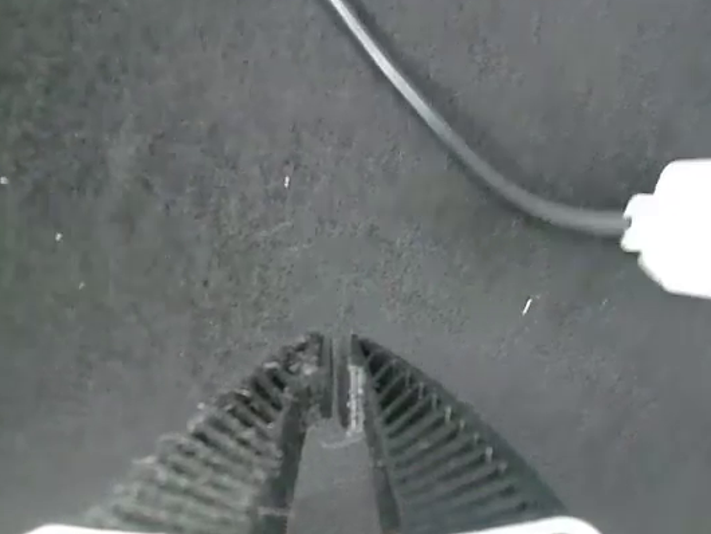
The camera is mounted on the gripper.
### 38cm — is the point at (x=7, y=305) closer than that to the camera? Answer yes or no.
Yes.

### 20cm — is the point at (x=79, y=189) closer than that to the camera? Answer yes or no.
Yes.

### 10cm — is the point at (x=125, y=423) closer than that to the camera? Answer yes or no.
No.

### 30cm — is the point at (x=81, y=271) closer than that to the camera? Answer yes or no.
Yes.

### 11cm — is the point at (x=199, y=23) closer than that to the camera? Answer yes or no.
No.

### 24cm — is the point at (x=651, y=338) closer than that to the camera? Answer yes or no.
Yes.

